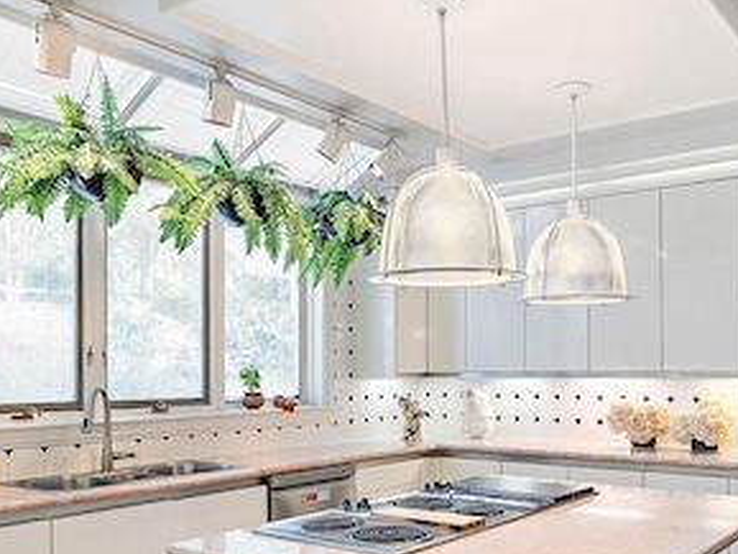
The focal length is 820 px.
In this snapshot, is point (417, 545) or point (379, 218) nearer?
point (417, 545)

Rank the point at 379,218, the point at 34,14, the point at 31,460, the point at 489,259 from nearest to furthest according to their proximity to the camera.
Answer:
the point at 489,259 → the point at 34,14 → the point at 31,460 → the point at 379,218

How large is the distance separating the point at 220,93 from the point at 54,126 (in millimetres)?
984

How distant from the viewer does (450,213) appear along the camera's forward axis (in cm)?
207

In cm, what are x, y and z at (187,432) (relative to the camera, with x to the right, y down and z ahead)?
(-89, 79, 420)

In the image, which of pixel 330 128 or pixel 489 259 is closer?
pixel 489 259

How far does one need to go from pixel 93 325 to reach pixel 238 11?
6.60ft

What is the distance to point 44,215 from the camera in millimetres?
3568

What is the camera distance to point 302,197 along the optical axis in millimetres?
5147

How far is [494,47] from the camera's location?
2.60 meters

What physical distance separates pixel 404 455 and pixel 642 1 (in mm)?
2960

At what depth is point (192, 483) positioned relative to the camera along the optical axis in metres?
3.44

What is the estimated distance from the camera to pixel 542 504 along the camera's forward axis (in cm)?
268

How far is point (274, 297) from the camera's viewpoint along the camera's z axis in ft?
16.2

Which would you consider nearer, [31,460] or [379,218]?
[31,460]

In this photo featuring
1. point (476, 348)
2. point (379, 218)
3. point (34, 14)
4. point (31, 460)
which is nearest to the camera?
point (34, 14)

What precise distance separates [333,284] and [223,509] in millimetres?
1862

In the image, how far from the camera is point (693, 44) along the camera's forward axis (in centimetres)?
248

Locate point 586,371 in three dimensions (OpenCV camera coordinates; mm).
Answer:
(1246, 543, 4561)

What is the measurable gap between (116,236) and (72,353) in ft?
1.96

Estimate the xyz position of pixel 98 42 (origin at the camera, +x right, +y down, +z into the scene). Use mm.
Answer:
(-972, -845, 3258)

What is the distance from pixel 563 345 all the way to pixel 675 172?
1.14m

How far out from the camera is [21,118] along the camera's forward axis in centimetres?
388
